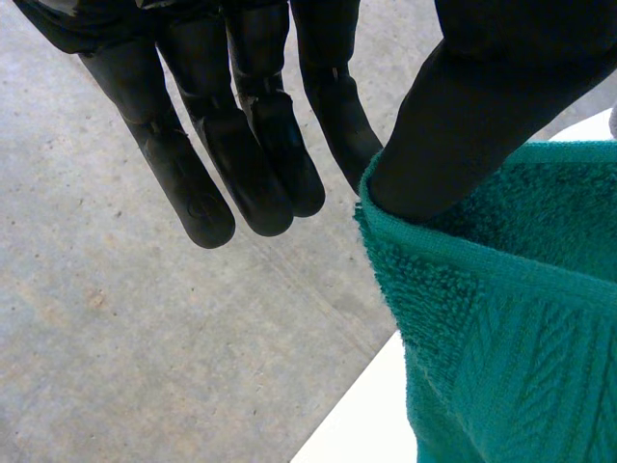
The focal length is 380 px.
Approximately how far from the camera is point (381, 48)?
0.79 metres

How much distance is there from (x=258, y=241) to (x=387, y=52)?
0.48 meters

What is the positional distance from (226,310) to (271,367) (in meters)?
0.12

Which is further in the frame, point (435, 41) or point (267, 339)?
point (435, 41)

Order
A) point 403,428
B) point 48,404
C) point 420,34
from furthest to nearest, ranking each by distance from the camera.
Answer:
point 420,34
point 48,404
point 403,428

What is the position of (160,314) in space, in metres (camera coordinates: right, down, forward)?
(-0.242, 0.130, 0.613)

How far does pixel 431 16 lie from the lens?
83.2cm

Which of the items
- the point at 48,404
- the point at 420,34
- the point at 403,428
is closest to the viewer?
the point at 403,428

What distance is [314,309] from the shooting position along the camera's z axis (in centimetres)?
67.7

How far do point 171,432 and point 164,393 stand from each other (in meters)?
0.06

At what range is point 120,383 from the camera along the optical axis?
58.5cm

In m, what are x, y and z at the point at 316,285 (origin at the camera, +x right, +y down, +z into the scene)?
(0.013, 0.092, 0.684)

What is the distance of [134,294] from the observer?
60.8 cm

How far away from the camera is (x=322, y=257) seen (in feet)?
2.28

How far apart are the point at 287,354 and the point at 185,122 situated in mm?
447

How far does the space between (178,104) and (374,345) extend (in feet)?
1.84

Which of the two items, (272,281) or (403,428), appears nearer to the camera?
(403,428)

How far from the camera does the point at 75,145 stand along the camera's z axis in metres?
0.62

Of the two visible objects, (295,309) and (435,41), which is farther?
(435,41)

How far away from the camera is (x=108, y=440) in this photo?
570 millimetres

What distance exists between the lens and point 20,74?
0.61m

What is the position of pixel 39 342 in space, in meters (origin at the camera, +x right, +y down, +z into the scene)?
(-0.408, 0.163, 0.565)

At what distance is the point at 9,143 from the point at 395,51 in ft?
2.39
